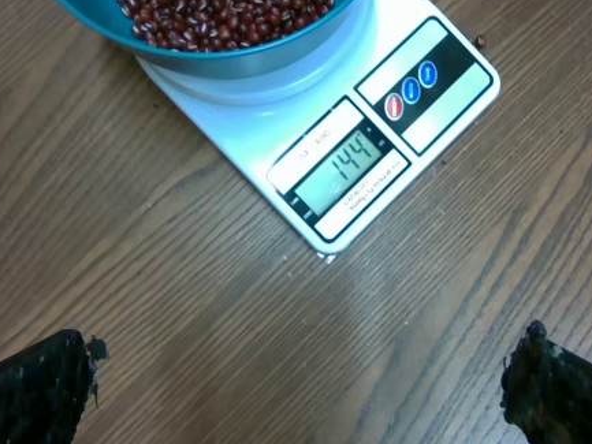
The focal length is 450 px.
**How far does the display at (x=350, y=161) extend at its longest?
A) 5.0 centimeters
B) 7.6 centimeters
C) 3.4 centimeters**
A

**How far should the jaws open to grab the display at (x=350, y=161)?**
2.0 centimeters

